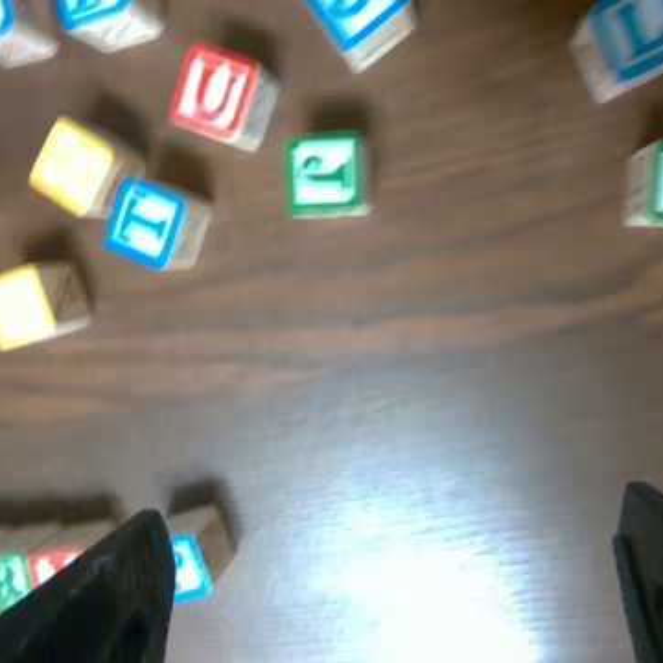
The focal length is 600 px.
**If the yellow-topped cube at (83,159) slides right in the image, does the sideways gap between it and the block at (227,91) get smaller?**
yes

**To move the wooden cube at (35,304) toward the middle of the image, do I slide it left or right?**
right

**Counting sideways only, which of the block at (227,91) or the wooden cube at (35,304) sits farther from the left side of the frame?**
the block

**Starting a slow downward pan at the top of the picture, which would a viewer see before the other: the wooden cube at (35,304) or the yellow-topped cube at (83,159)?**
the yellow-topped cube

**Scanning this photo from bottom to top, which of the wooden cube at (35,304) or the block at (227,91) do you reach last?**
the block

